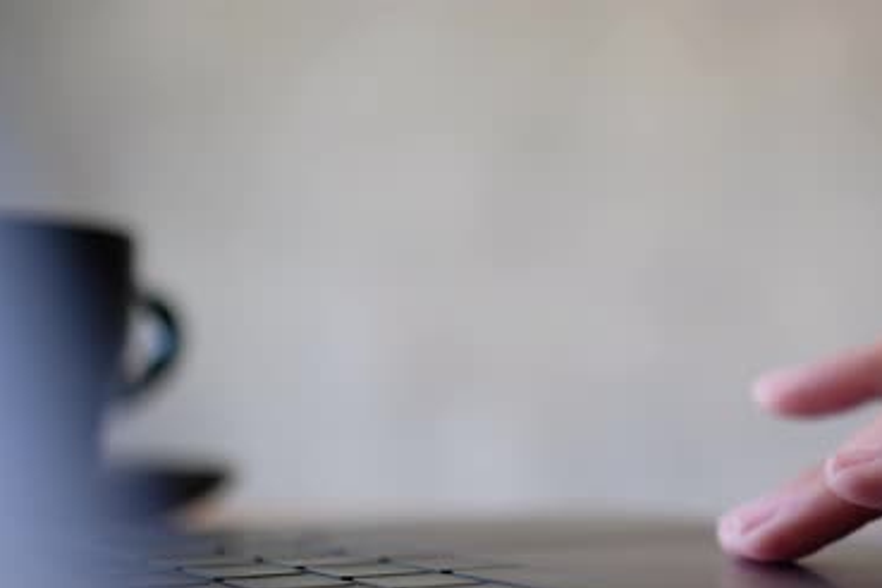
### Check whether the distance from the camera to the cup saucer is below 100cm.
yes

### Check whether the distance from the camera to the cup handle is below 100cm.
yes

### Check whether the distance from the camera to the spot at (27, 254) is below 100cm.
yes

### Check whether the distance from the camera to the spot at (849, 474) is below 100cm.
yes

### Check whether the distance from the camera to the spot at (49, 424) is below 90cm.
yes

